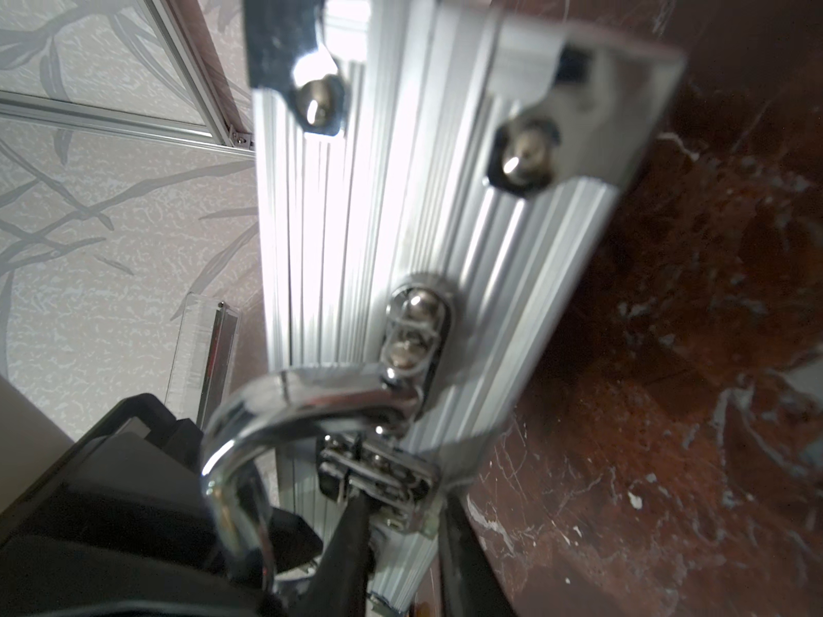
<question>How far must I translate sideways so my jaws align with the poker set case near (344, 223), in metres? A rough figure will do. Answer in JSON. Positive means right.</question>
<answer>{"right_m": -0.01}</answer>
